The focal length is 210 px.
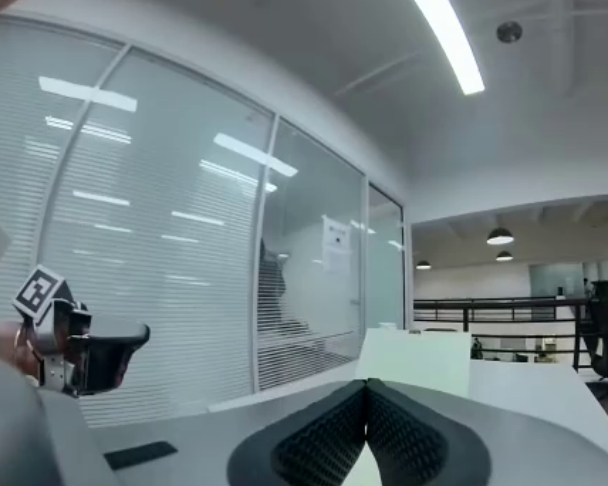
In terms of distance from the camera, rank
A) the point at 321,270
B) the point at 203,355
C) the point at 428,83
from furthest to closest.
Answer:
the point at 428,83, the point at 321,270, the point at 203,355

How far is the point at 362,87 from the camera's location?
7.271 ft

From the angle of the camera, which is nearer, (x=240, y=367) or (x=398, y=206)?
(x=240, y=367)

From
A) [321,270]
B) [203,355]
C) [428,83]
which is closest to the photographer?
[203,355]

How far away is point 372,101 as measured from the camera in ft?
8.119

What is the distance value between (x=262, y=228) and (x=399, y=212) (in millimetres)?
2094

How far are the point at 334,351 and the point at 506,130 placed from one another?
3.515m

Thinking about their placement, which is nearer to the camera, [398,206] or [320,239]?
[320,239]

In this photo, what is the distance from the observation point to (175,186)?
1114mm

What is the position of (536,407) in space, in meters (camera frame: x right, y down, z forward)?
(0.663, 0.484, 0.277)

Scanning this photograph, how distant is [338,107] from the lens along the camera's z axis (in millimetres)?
2054

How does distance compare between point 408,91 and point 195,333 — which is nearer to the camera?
point 195,333

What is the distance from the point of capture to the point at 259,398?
0.596 m

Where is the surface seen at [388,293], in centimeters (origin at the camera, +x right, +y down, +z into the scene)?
(95.7, 57.6, 227.5)

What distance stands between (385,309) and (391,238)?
884mm

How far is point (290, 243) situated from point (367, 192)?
1123 millimetres

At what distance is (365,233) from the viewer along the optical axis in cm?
204.6

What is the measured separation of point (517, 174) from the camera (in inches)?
70.06

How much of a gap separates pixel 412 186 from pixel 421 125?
0.929m

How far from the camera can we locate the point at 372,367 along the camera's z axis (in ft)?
1.743

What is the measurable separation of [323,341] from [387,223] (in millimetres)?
1599

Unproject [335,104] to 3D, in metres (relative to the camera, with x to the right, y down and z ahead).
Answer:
(0.258, -1.416, 2.032)

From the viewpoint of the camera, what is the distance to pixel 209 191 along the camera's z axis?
48.26 inches
